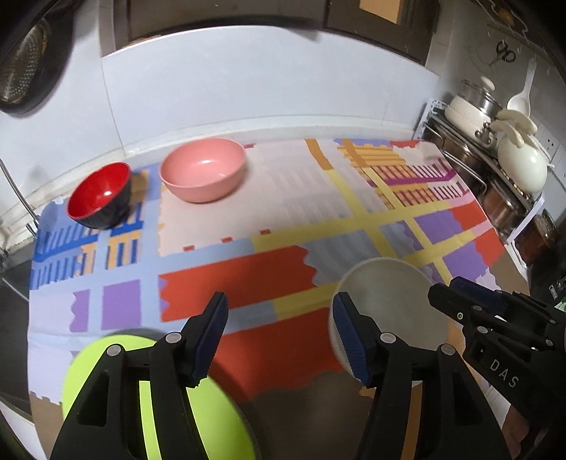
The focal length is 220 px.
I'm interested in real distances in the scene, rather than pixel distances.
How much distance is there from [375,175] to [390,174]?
42mm

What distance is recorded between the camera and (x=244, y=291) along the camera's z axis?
22.4 cm

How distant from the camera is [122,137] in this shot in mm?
278

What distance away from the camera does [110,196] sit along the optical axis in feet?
0.871

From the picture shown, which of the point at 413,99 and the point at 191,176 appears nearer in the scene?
the point at 191,176

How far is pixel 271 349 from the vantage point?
0.190 metres

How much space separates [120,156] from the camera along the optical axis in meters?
0.299

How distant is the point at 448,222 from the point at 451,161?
0.661 feet

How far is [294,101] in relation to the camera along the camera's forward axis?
0.351 metres

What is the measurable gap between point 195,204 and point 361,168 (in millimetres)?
304

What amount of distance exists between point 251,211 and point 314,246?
96mm

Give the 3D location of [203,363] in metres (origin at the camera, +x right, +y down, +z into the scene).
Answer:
(-0.030, 0.047, 0.071)

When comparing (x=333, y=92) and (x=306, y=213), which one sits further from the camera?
(x=333, y=92)

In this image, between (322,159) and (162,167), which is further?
(322,159)

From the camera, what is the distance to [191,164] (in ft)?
1.019

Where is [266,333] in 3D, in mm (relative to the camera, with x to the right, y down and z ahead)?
(-14, 90, 199)

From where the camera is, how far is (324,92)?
0.348m
